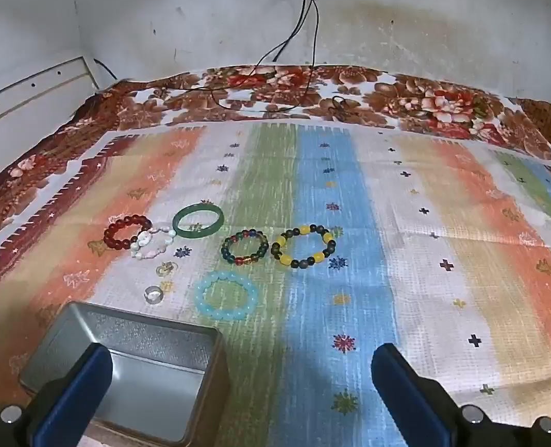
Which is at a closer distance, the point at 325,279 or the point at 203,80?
the point at 325,279

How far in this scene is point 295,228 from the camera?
421 mm

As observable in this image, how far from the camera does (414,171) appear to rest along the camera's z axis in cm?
56.2

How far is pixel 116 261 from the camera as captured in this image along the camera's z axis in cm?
37.1

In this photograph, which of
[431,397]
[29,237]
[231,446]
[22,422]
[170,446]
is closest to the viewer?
[22,422]

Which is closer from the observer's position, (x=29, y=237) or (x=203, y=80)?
(x=29, y=237)

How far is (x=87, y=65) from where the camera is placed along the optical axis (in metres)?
1.063

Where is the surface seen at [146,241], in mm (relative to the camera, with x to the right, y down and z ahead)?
(-175, 22, 405)

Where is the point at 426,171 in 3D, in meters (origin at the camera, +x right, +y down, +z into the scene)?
(0.294, -0.107, 0.563)

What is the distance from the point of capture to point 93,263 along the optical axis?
1.205ft

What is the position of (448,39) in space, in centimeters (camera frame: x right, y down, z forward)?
(63.7, -67.8, 87.8)

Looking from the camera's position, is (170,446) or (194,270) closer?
(170,446)

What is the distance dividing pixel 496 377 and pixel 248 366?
9.68 inches

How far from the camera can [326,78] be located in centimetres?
98.8

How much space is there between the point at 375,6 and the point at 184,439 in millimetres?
1227

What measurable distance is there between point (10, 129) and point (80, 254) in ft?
2.483

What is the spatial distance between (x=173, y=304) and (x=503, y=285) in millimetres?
405

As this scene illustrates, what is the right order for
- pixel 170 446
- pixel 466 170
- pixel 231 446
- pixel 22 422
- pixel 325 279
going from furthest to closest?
pixel 466 170, pixel 325 279, pixel 231 446, pixel 170 446, pixel 22 422

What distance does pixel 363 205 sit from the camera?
1.528 ft

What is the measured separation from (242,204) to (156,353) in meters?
0.277

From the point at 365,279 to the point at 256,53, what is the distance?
101.0cm

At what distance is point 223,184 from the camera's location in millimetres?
525

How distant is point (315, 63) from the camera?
41.15 inches
